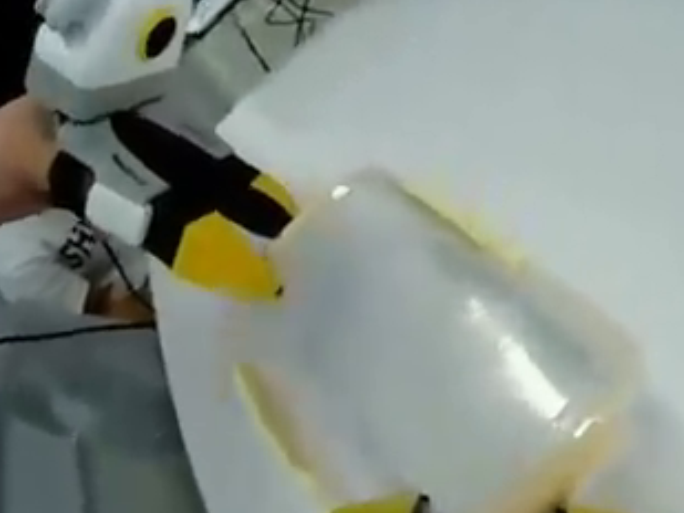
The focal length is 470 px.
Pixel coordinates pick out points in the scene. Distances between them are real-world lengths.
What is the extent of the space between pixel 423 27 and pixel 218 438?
43.4 cm

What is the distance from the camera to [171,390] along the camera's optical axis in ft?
1.262

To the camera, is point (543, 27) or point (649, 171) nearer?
point (649, 171)

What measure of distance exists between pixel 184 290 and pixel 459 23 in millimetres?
376

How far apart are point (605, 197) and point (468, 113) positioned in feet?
0.454

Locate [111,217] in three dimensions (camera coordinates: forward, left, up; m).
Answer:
(0.190, 0.103, 0.019)

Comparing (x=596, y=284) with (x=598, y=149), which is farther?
(x=598, y=149)

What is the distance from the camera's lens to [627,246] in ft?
0.636

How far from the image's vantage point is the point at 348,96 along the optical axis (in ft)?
1.500

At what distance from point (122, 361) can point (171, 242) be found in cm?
29.7

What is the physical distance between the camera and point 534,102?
289mm

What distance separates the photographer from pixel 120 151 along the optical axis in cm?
20.4

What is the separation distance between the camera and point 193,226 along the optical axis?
195 mm

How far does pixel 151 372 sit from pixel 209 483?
17.3 centimetres

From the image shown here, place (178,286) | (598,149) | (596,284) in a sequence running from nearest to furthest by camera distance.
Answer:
(596,284), (598,149), (178,286)

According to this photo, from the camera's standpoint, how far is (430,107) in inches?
14.08

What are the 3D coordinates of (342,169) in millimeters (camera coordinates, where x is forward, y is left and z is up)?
(383, 2, 71)

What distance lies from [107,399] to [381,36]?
46.9 centimetres

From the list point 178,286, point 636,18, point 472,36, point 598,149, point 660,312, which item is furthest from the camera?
point 178,286

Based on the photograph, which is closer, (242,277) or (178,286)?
(242,277)

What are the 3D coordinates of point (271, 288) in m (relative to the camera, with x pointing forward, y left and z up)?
(0.204, 0.031, -0.013)

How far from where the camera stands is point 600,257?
20.0 centimetres

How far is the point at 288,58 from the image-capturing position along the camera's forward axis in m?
0.664
